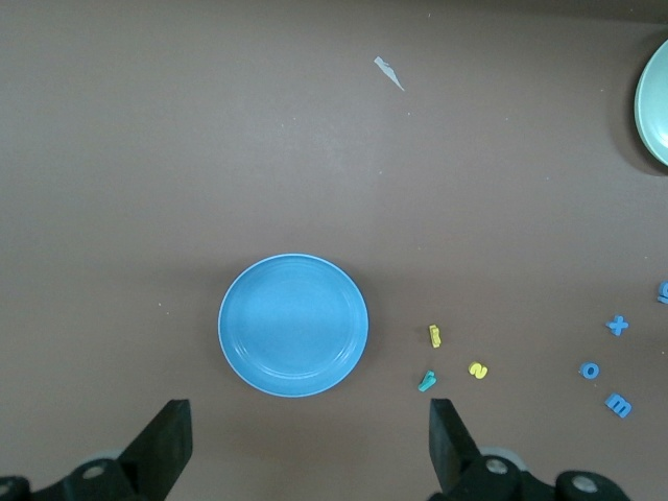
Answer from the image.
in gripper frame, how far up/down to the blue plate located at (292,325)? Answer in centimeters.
6.9 centimeters down

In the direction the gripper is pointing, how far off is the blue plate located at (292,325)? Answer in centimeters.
39.1 centimeters

